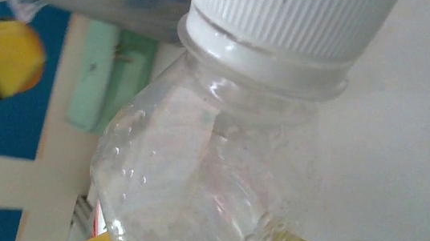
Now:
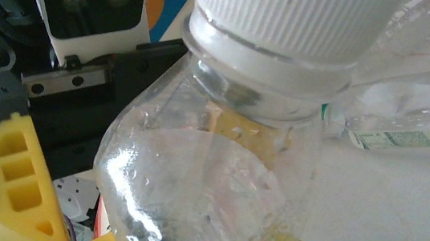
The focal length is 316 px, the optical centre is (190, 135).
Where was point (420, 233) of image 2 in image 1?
[333, 185]
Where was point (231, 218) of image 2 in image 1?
moved
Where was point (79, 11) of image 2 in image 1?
out of view
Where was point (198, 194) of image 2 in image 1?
moved
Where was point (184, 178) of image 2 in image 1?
moved
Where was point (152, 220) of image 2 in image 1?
moved
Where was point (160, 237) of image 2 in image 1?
moved
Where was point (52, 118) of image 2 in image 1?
out of view
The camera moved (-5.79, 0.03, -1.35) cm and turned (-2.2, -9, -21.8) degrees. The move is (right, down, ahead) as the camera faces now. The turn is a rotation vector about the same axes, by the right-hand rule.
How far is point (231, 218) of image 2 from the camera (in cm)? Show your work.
Same point in image 1: it moved, so can't triangulate
Depth by eye ≈ 6.9 cm
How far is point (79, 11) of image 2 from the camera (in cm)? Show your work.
Same point in image 1: out of view, so can't triangulate
Depth by eye ≈ 13.3 cm
